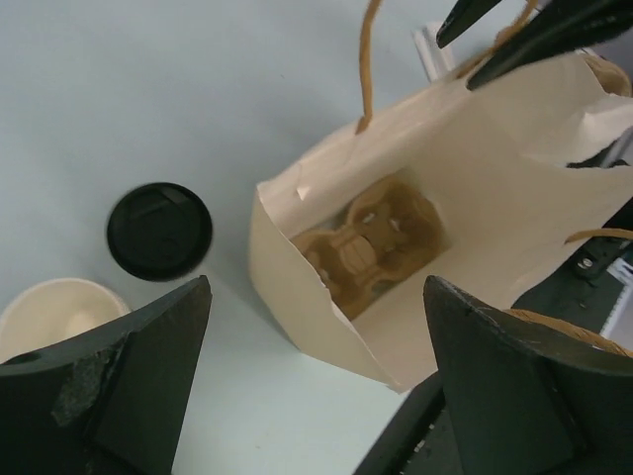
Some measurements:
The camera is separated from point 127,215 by 12.7 inches.
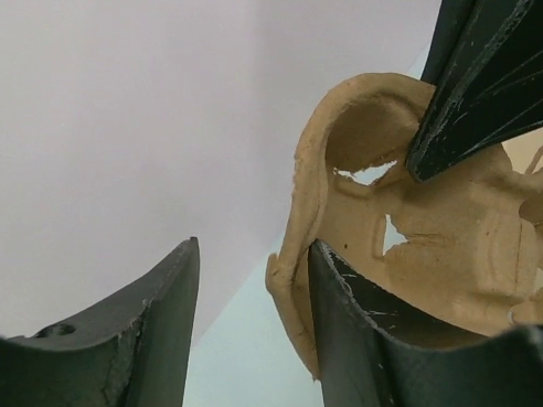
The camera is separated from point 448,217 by 7.3 inches.
